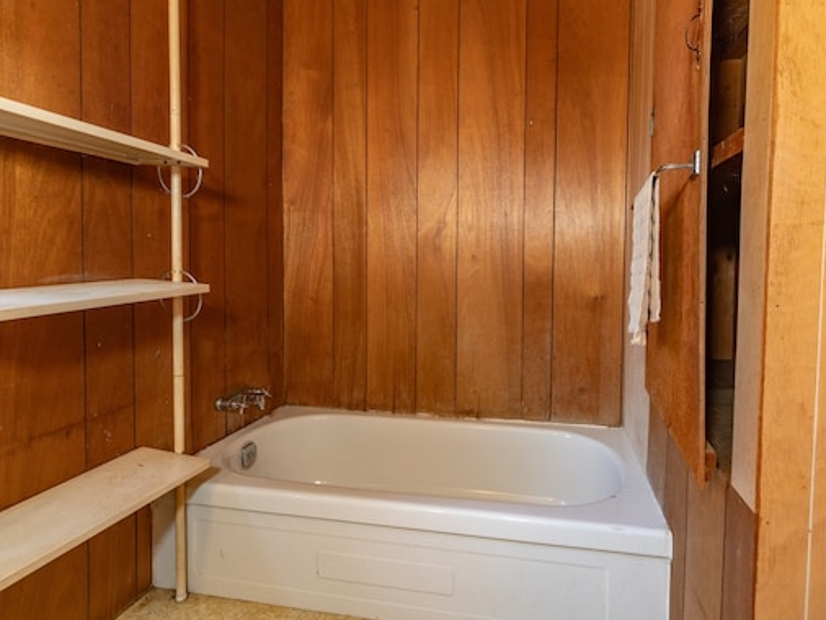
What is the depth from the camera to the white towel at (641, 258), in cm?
94.5
